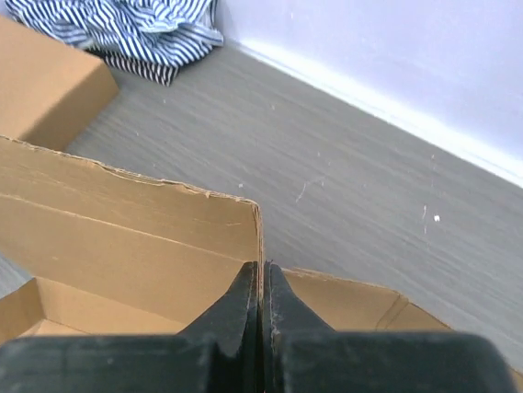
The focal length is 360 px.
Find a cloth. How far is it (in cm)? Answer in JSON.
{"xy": [162, 32], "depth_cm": 55.9}
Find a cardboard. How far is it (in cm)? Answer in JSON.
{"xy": [41, 89], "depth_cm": 50.5}
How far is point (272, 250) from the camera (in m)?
0.456
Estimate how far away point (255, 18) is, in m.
0.572
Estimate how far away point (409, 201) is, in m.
0.477
